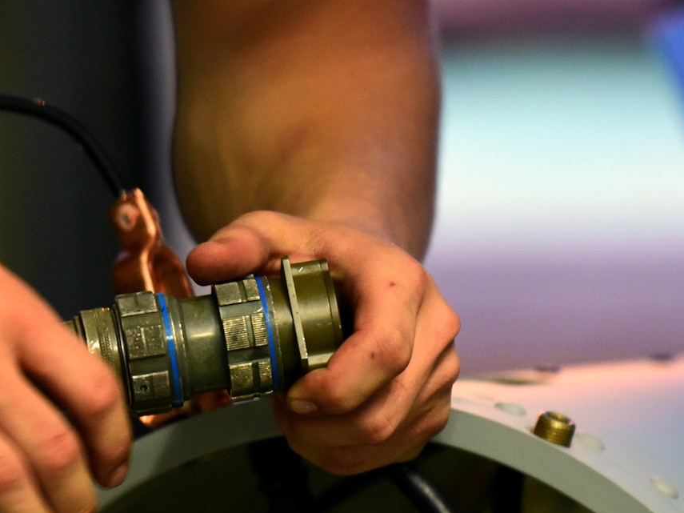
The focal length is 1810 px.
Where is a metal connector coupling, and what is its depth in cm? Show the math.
Position in the image: (217, 336)
Edges: (92, 352), (338, 317)
Size in pixels = √((338 - 92)² + (352 - 317)²) = 248 px
True size ≈ 9.0 cm
Depth = focal length · true size / size in pixels = 1810 · 9.0 / 248 = 65.7 cm
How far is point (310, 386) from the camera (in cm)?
65.8
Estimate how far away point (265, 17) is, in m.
0.918
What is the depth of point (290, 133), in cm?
86.7
